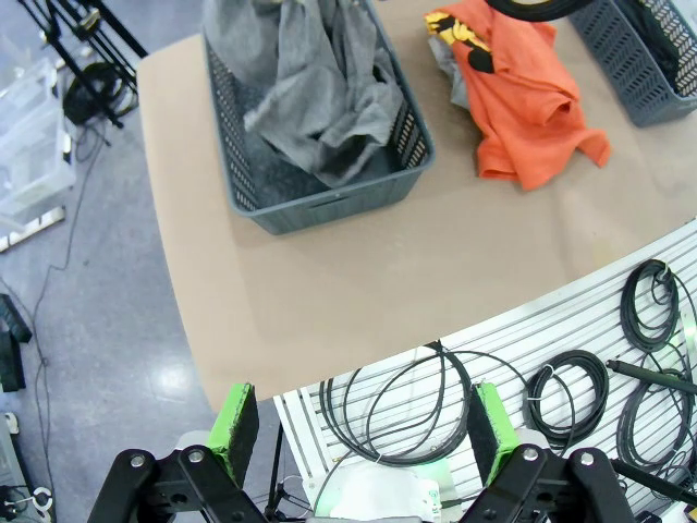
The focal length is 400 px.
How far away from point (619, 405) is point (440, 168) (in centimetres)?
57.8

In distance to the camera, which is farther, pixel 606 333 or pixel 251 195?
pixel 606 333

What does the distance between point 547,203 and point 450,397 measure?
0.345 m

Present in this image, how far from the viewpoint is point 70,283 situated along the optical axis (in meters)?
1.414

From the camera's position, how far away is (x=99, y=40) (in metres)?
0.937

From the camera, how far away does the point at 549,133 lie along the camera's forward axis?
19.47 inches

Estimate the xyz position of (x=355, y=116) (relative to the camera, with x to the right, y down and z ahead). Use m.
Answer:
(0.009, -0.155, 0.401)

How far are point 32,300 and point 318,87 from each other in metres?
1.795

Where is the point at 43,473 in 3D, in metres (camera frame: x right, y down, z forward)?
(-1.442, 1.003, 1.260)

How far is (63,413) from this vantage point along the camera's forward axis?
4.323 feet

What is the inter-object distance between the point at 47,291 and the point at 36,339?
0.759 feet

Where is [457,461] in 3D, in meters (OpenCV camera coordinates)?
(0.188, 0.339, 0.595)

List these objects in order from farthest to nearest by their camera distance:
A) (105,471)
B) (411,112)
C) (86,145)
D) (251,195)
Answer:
(86,145) → (105,471) → (251,195) → (411,112)

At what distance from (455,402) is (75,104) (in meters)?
1.998

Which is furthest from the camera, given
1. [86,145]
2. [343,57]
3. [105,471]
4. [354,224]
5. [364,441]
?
[86,145]

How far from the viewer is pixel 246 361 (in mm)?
490

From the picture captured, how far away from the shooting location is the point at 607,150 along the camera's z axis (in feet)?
1.679

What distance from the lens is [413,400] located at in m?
0.616

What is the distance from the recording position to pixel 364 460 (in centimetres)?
58.5

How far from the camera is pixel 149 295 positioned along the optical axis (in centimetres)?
140.3

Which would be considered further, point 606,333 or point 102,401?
point 102,401

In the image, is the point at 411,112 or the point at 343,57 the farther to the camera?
the point at 411,112

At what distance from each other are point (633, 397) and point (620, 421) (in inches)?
2.12
